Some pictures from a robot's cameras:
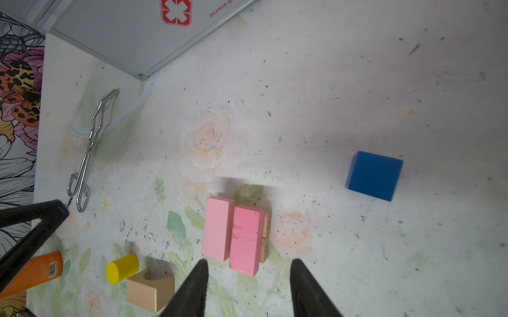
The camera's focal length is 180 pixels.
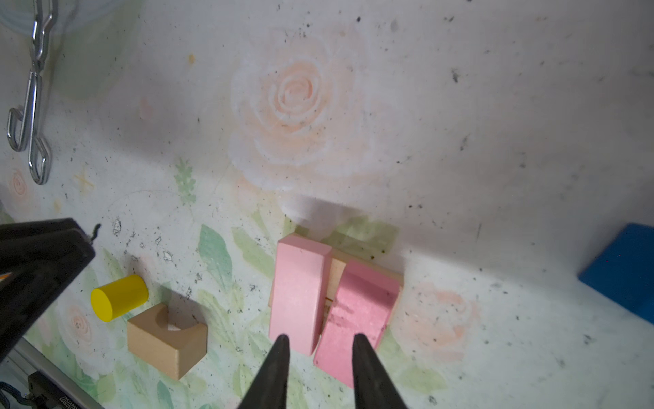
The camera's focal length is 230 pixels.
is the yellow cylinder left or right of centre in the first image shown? Left
